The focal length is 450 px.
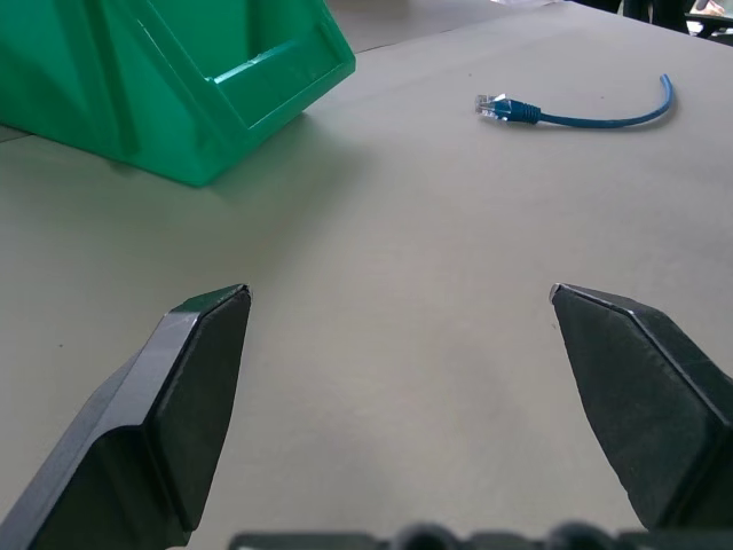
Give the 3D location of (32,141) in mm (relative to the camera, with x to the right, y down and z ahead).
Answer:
(-174, -70, 232)

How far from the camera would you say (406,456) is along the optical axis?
13.0 centimetres

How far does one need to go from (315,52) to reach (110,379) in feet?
0.733

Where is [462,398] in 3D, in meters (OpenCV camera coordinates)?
(0.031, 0.039, 0.146)

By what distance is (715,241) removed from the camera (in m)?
0.220

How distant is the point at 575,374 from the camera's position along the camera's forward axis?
0.094 m

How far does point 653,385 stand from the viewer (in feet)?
0.232

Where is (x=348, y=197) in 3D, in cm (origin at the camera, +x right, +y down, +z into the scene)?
(-0.9, -3.9, 22.1)

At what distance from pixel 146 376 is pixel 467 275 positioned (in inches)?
5.73

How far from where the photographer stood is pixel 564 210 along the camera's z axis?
0.229 metres

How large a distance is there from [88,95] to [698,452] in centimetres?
24.2

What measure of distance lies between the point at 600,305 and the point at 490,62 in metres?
0.358

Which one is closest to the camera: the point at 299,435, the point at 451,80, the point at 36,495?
the point at 36,495

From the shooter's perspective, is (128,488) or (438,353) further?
(438,353)

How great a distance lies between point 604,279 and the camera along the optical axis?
0.639 feet

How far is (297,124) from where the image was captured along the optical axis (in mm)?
273

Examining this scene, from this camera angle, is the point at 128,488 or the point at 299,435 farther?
the point at 299,435

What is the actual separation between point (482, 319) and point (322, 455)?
0.262 feet

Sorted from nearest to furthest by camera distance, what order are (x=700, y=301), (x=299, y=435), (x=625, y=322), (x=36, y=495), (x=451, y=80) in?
(x=36, y=495), (x=625, y=322), (x=299, y=435), (x=700, y=301), (x=451, y=80)

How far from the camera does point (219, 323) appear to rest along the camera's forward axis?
8.3cm

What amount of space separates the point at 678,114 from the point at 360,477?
362 millimetres

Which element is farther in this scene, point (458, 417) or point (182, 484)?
point (458, 417)

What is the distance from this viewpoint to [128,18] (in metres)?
0.169
